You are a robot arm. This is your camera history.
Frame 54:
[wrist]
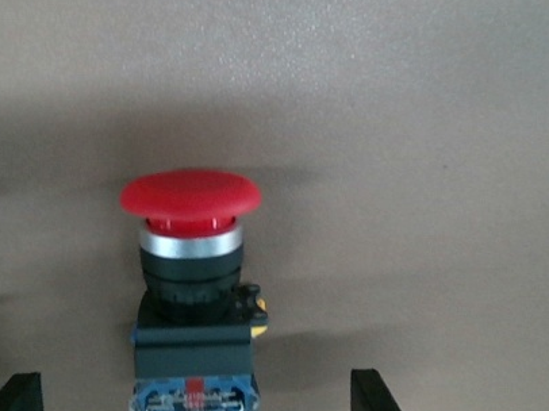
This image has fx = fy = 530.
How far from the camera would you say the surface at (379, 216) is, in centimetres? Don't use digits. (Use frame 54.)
seventeen centimetres

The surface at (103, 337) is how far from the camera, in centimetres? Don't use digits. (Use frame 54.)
seventeen centimetres

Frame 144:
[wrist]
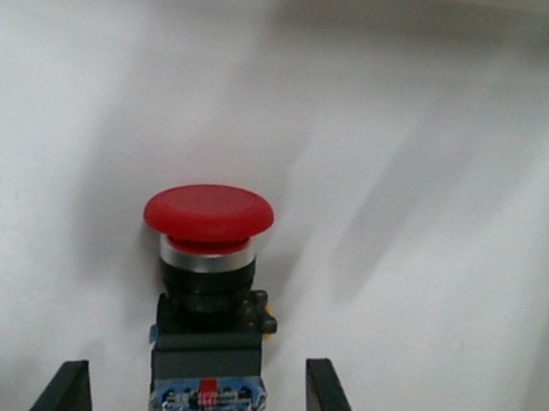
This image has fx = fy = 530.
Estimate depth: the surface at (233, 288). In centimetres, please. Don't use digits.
sixteen centimetres

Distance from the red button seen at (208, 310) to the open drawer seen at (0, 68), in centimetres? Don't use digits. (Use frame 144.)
nine centimetres

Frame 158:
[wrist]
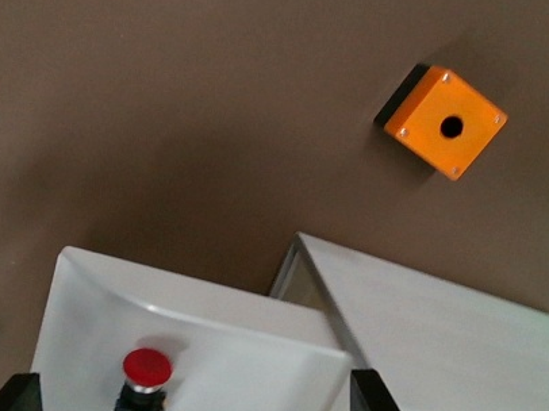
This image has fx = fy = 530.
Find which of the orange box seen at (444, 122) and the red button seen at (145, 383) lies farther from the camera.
the orange box

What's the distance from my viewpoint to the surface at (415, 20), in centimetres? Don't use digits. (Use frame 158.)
fifty centimetres

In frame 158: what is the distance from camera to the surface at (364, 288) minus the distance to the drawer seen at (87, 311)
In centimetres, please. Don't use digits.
nine centimetres

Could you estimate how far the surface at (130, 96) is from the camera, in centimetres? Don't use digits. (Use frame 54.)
fifteen centimetres

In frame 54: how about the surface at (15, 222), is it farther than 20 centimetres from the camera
no

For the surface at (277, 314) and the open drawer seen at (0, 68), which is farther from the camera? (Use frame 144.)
the surface at (277, 314)

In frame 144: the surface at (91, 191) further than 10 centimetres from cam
yes

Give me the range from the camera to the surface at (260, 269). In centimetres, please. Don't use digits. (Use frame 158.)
fifty-eight centimetres

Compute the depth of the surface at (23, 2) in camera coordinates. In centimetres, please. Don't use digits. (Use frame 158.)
forty-five centimetres

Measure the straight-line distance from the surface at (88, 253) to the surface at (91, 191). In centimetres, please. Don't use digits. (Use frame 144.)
two centimetres

